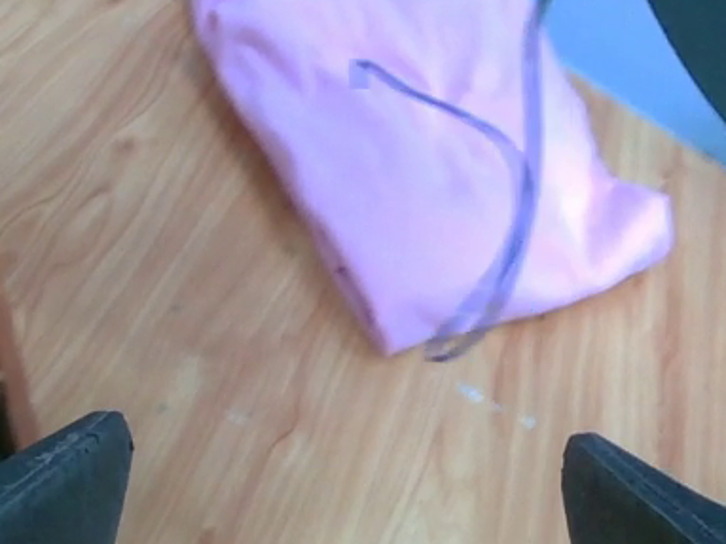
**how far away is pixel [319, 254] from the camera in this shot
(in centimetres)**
Pixel [319, 254] sits about 38.4 centimetres away.

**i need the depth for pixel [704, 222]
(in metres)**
0.540 metres, roughly.

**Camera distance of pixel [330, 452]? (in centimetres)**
Roughly 32.8 centimetres from the viewpoint.

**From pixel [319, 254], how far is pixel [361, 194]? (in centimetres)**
Approximately 3.4 centimetres.

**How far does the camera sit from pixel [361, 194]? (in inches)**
The depth is 14.8 inches.

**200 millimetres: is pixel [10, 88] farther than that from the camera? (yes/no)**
Yes.

